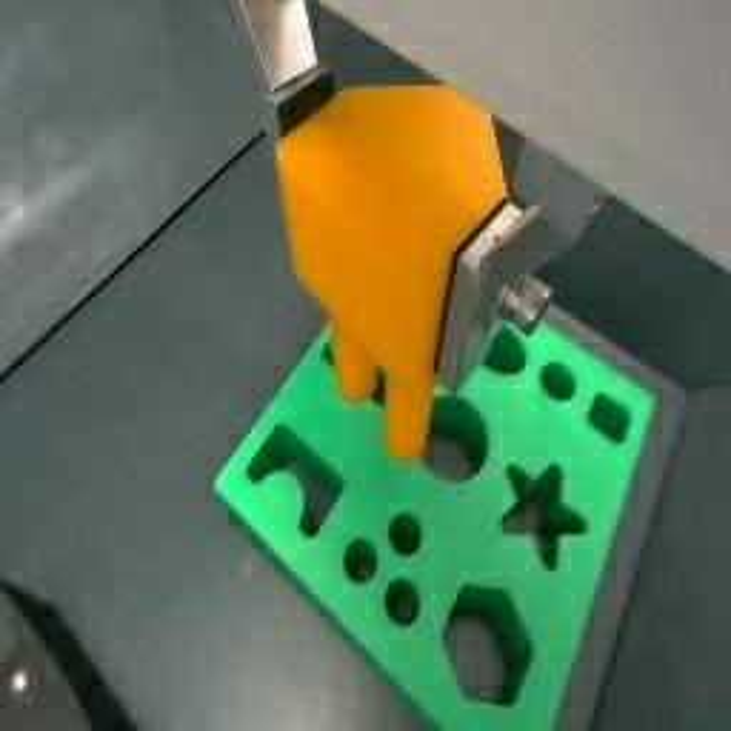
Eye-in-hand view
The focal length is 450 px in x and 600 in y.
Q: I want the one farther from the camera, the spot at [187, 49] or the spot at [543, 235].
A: The spot at [187, 49]
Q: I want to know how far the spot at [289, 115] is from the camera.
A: 14.9 cm
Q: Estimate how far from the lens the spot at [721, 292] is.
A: 33.4 cm
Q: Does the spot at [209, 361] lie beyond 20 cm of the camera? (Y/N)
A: Y
